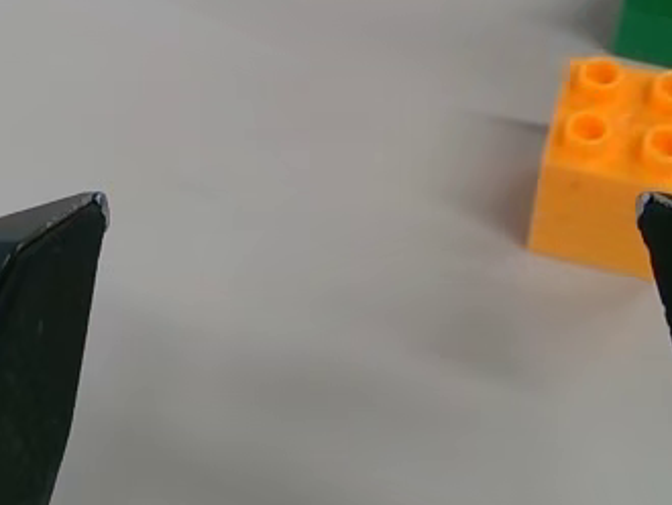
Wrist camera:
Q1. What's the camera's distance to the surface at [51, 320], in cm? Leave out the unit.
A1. 8.2

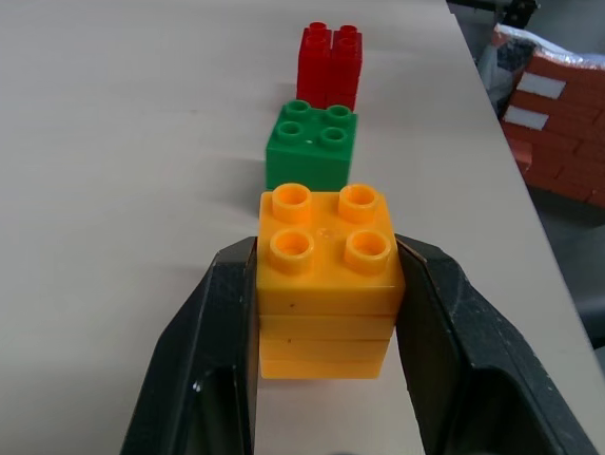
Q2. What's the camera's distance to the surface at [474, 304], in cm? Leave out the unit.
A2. 7.0

